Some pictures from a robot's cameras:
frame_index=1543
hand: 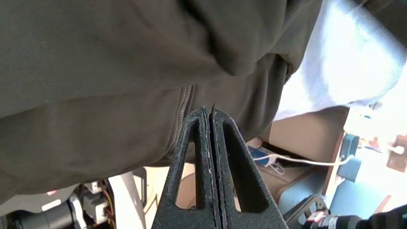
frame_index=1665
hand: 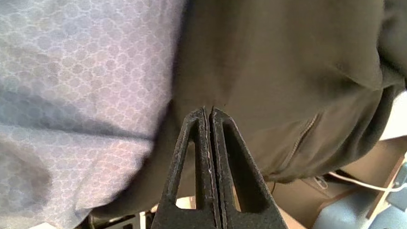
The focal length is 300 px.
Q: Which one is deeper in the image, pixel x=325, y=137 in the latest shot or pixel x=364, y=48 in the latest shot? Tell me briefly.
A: Looks like pixel x=325, y=137 in the latest shot.
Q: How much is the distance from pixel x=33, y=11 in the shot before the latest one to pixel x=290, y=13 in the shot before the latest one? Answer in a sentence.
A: They're about 264 millimetres apart.
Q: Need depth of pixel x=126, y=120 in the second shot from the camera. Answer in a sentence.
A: Its depth is about 199 millimetres.
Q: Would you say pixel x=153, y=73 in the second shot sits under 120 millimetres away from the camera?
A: no
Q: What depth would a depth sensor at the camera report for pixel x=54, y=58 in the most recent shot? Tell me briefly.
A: Looks like 152 millimetres.
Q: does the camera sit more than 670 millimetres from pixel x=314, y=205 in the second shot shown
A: yes
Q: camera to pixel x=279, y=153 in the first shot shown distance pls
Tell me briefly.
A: 1639 millimetres.
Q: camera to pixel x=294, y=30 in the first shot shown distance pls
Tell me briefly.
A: Close to 442 millimetres.
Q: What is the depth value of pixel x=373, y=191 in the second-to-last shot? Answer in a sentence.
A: The camera is 1546 millimetres from pixel x=373, y=191 in the second-to-last shot.
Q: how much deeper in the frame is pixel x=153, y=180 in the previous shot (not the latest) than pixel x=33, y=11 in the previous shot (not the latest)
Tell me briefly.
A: Roughly 737 millimetres farther from the camera.
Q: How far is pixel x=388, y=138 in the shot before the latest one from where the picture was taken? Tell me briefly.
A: Roughly 1532 millimetres from the viewpoint.
